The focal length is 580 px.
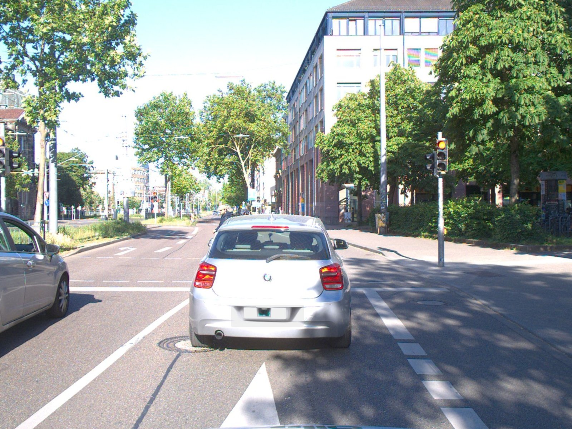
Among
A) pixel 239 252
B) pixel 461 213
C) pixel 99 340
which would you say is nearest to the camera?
pixel 239 252

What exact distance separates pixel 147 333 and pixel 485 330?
4.25 metres

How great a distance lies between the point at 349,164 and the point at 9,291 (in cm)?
3154

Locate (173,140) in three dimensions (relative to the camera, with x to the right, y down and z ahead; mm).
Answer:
(-11810, -7398, 60634)

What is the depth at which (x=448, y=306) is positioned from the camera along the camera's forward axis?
30.0ft

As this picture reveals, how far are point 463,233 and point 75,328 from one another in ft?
66.4

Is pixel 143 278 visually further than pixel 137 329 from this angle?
Yes

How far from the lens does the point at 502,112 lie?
20.6 meters

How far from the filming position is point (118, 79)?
62.9 feet

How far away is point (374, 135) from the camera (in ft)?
122

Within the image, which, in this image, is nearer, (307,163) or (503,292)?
(503,292)

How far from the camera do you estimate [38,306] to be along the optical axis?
674 centimetres

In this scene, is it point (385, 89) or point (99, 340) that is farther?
point (385, 89)

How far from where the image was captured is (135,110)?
60.0 metres

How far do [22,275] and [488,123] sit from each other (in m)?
19.0

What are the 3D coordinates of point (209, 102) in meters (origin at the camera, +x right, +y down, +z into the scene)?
(-10.51, -14.71, 79.40)

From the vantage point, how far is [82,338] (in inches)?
262

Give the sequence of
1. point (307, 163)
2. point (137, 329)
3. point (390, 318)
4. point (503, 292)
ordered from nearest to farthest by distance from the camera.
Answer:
point (137, 329), point (390, 318), point (503, 292), point (307, 163)

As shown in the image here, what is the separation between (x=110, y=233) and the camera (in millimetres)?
31028

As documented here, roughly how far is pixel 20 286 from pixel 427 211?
2457cm

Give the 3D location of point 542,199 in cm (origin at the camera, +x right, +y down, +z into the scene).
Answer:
(1166, -65, 2624)

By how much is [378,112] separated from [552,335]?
31692mm

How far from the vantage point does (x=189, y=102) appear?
63126 millimetres
